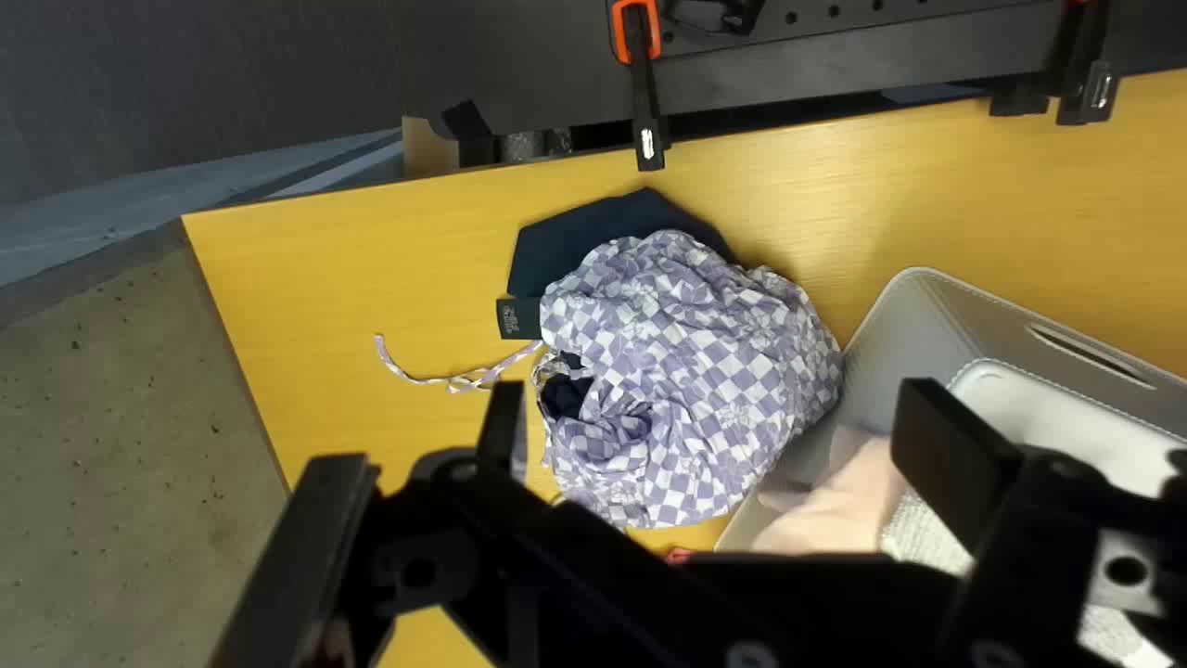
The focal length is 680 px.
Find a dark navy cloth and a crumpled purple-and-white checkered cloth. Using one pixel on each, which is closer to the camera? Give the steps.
Dark navy cloth: pixel (583, 233), depth: about 60.2 cm
Crumpled purple-and-white checkered cloth: pixel (695, 361), depth: about 53.8 cm
Compare the depths: 53.8 < 60.2
Answer: crumpled purple-and-white checkered cloth
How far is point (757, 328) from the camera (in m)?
0.54
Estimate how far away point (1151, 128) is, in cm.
51.8
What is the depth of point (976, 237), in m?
0.57
